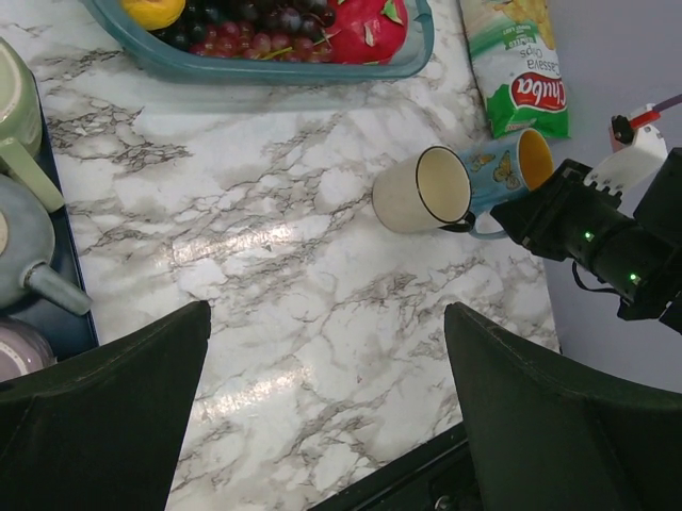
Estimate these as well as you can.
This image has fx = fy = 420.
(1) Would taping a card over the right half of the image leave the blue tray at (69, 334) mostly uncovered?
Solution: Yes
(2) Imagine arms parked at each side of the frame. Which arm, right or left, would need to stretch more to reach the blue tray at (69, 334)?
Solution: Right
